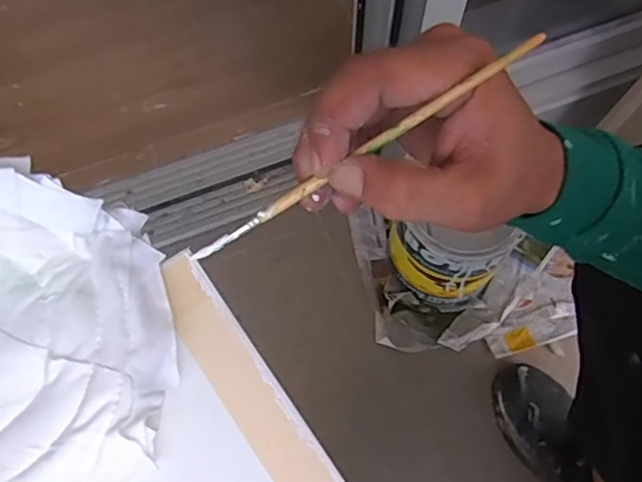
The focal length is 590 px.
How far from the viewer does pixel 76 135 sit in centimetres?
99.5

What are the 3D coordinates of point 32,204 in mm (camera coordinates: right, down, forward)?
(-128, -16, 261)

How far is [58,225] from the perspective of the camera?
0.27 metres

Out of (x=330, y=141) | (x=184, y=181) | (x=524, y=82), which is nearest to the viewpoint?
(x=330, y=141)

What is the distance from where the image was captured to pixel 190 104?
1028 mm

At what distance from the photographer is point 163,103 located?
40.07 inches

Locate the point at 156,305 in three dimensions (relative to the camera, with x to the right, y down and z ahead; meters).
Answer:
(-0.076, 0.030, 0.269)

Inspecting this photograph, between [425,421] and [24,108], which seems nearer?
[425,421]

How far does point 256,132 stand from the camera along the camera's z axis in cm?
97.6

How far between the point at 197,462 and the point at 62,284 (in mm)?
101

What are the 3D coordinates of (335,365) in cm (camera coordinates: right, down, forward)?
(2.1, 18.5, 87.2)

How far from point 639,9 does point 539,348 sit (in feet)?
1.72

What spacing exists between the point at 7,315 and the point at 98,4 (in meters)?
0.99

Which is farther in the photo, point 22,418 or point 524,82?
point 524,82

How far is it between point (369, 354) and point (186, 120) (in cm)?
50.9

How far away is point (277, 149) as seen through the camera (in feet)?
3.14

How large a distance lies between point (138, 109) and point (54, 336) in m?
0.82

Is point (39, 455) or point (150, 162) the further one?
point (150, 162)

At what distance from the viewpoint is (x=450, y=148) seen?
246 millimetres

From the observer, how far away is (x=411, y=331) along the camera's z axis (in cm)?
87.5

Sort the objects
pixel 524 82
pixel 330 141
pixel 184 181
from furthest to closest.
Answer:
pixel 184 181
pixel 524 82
pixel 330 141

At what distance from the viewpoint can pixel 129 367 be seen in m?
0.25

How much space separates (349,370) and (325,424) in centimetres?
8.5
